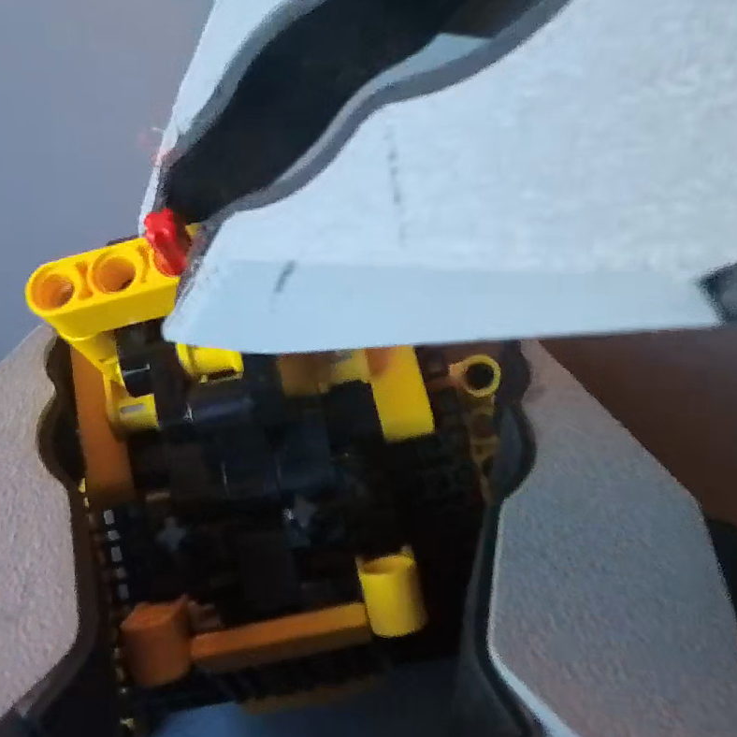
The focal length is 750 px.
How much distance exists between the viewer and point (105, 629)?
76mm

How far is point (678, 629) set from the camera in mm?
78

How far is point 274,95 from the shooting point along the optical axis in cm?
7.6

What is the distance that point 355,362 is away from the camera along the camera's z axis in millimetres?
114
